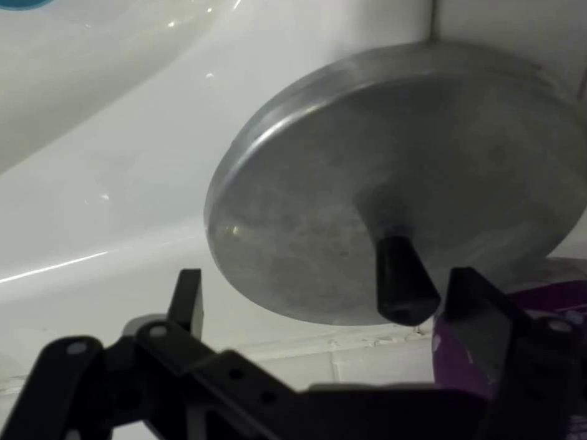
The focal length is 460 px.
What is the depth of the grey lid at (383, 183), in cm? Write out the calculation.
Physical size ≈ 14.0 cm
Edge pixels: (207, 240), (584, 120)
Size in pixels = √((584 − 207)² + (240 − 120)²) = 396 px
Depth = focal length × physical size ÷ size in pixels = 460 × 14.0 ÷ 396 = 16.3 cm
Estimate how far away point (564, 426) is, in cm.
7.5
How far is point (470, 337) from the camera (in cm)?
14.5
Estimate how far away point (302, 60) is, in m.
0.163
